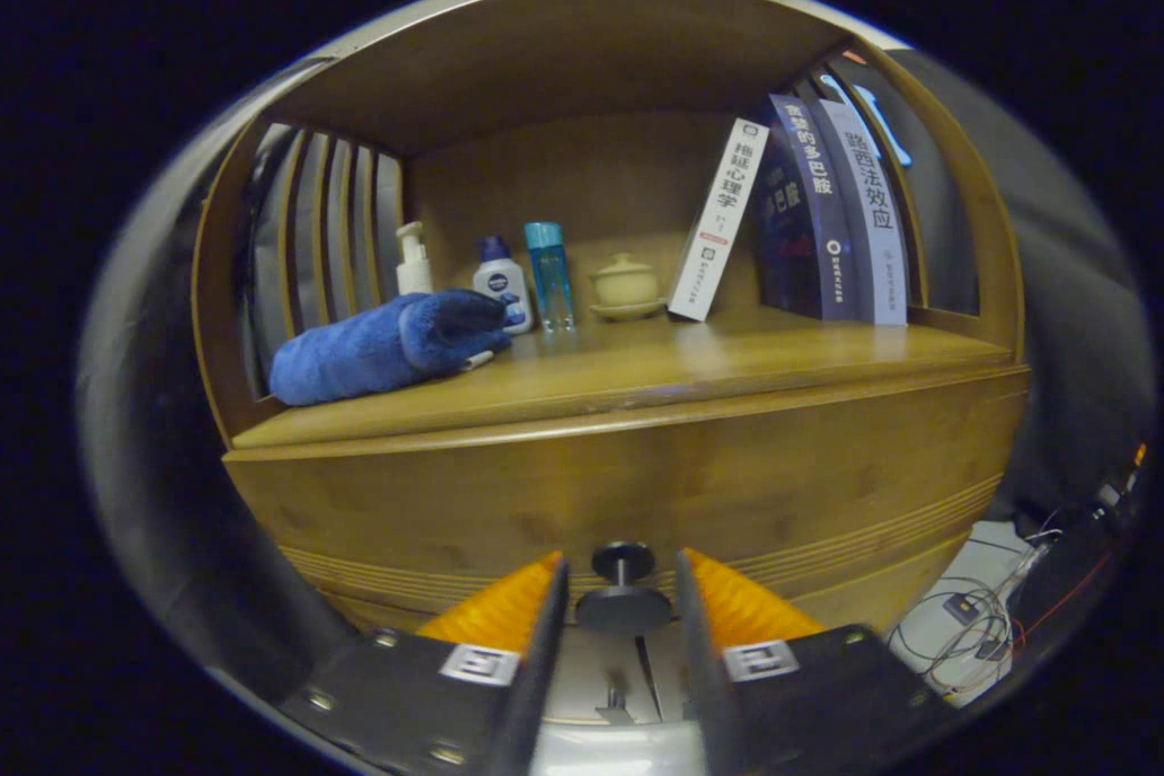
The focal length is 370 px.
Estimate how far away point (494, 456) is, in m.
0.133
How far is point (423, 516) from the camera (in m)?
0.143
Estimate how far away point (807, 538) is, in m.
0.154
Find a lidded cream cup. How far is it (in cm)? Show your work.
Position in the image: (626, 285)
Edges: (593, 287), (658, 287)
Size in pixels = 658 - 593 = 65 px
Physical size: about 6.6 cm
Distance from the camera = focal length * physical size / size in pixels = 370 * 6.6 / 65 = 37.6 cm
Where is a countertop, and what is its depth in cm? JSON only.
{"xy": [685, 363], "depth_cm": 17.0}
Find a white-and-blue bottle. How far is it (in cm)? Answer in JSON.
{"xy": [502, 284], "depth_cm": 38.0}
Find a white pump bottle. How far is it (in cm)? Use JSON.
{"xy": [413, 259], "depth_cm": 34.2}
